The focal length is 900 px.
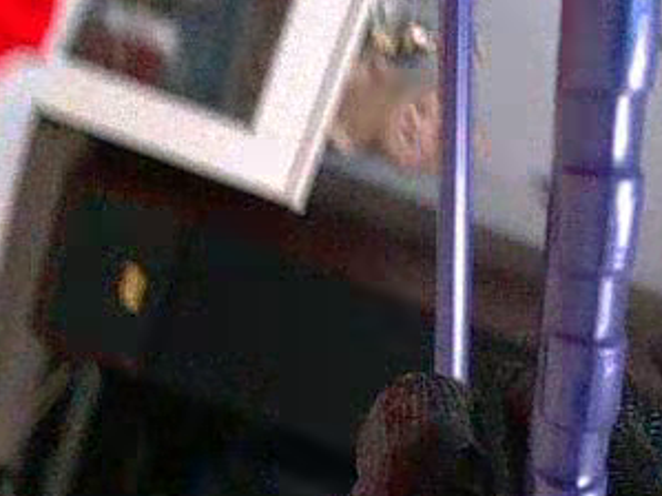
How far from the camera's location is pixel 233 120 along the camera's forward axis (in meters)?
1.017

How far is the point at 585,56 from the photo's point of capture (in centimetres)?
5.7

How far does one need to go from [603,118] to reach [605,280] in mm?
10

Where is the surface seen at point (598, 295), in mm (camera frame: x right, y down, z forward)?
(17, 3, 56)

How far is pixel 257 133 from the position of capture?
1019 mm

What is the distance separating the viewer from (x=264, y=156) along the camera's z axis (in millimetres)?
1026

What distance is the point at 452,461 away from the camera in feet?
0.238

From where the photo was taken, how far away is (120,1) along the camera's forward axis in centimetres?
102.9

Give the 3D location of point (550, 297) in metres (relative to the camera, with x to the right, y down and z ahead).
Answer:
(0.015, 0.003, 0.058)

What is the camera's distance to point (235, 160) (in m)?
1.029

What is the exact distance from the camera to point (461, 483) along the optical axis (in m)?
0.070

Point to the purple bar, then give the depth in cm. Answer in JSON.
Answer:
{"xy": [598, 226], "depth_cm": 5.6}
